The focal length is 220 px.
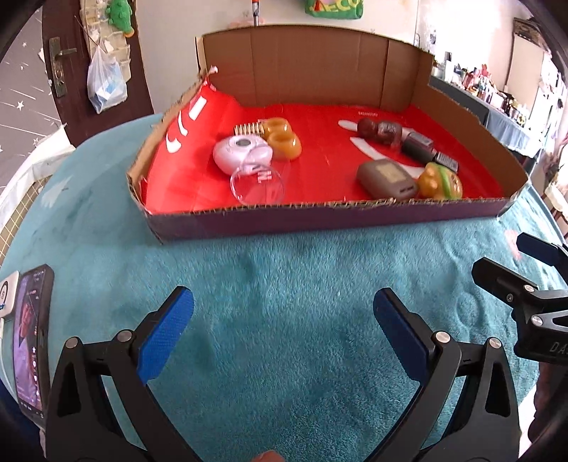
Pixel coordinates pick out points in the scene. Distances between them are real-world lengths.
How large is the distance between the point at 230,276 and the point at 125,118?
118.9 cm

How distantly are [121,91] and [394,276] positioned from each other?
108.0cm

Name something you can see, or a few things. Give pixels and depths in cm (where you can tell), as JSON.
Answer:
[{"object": "pink round gadget", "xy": [241, 153], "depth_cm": 17.6}, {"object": "teal blanket", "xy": [284, 284], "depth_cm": 13.2}, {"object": "phone", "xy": [32, 341]}]

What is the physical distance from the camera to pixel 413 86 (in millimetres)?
277

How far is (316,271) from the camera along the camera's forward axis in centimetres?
13.8

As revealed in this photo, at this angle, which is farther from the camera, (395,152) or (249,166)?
(395,152)

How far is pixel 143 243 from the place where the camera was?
0.150 meters

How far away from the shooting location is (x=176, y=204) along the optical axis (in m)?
0.144

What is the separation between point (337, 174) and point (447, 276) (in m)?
0.131

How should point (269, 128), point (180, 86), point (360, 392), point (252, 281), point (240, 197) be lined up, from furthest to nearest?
1. point (180, 86)
2. point (269, 128)
3. point (240, 197)
4. point (252, 281)
5. point (360, 392)

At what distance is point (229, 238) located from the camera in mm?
152

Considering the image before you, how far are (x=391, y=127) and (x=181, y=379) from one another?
0.310 m

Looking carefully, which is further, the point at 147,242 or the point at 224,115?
the point at 224,115

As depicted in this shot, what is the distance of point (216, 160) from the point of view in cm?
18.1

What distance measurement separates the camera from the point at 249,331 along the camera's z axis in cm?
11.3

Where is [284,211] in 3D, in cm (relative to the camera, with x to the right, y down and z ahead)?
(0.1, -0.8, 12.0)

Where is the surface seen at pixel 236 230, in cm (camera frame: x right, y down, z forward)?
(-3.0, 0.2, 14.0)

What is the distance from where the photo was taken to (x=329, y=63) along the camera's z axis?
260mm
